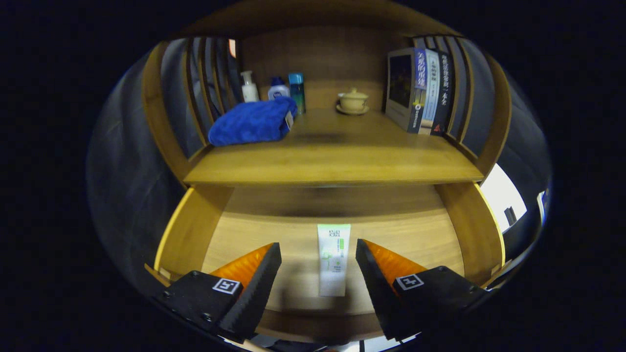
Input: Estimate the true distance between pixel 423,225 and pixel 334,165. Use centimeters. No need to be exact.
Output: 22 cm
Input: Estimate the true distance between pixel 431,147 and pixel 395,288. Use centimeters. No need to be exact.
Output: 30 cm
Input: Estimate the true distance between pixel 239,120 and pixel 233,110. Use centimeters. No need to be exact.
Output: 8 cm
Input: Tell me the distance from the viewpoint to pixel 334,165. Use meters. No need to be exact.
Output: 0.22 m
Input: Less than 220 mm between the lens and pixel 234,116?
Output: no
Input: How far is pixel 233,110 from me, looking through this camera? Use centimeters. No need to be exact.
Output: 31 cm
